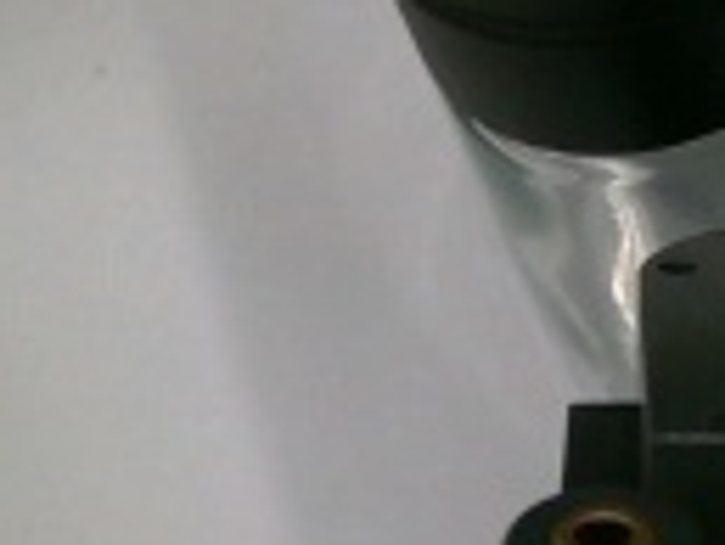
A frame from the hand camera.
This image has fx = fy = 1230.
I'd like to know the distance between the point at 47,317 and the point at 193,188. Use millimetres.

About 27 mm apart.

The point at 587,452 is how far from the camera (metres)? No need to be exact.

Roughly 0.09 m from the viewpoint.

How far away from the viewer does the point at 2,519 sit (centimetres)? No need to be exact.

About 17 cm from the camera.

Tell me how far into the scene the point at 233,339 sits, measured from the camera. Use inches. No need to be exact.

The point at 233,339 sits about 7 in away.

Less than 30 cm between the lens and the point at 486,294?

Yes.

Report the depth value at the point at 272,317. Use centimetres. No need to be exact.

The depth is 17 cm.

